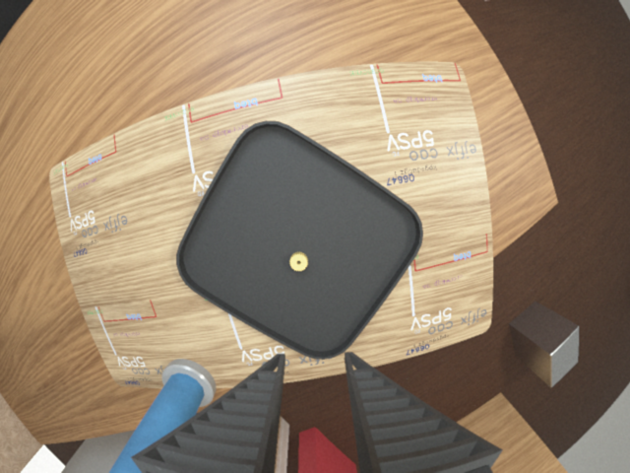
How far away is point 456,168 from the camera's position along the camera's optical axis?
325 mm

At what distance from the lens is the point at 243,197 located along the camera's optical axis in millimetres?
322

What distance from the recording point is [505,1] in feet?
3.00

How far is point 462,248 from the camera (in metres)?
0.34

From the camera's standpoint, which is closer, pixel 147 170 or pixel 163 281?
pixel 147 170

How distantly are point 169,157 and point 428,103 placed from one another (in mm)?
347

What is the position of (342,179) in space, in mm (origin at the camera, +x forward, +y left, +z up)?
(321, -32, 68)

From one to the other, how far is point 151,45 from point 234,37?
0.440ft

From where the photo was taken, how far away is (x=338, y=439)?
1.34m

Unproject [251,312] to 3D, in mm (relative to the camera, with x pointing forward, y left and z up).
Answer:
(347, 84, -101)

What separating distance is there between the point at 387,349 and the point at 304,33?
0.45 m

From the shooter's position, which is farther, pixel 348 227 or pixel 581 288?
pixel 581 288

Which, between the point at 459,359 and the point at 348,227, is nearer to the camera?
the point at 348,227

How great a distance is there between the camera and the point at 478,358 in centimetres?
126.9

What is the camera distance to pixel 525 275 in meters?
1.19

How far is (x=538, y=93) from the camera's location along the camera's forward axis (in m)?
1.02

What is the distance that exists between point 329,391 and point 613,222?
2367mm
